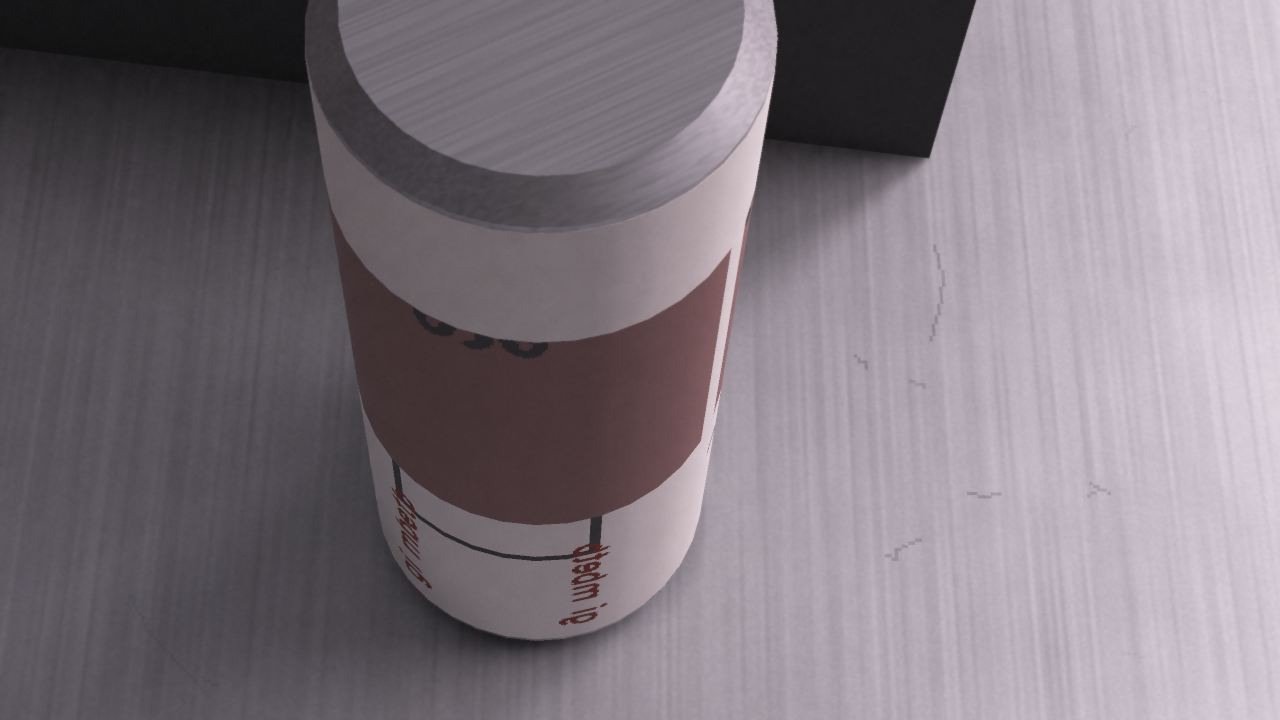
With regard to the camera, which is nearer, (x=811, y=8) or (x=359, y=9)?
(x=359, y=9)

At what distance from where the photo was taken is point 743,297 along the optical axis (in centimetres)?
37.5

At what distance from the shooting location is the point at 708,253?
0.251m

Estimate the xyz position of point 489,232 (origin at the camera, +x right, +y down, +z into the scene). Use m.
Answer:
(-0.016, -0.014, 0.230)

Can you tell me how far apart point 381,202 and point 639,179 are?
0.096 ft

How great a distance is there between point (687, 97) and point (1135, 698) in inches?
6.21

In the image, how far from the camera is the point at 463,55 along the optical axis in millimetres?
234

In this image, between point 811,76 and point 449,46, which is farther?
point 811,76

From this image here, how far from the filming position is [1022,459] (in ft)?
1.191

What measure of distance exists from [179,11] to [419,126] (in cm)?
16.3

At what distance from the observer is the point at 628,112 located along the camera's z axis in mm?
231

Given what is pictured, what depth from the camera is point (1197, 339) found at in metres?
0.375

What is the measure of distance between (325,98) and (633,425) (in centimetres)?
6.6

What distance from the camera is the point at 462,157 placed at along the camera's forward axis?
0.747ft

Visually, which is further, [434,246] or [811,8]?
[811,8]

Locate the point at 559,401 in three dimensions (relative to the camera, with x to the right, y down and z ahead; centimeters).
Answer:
(-1.0, 0.5, 26.5)

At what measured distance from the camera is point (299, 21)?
1.232 ft
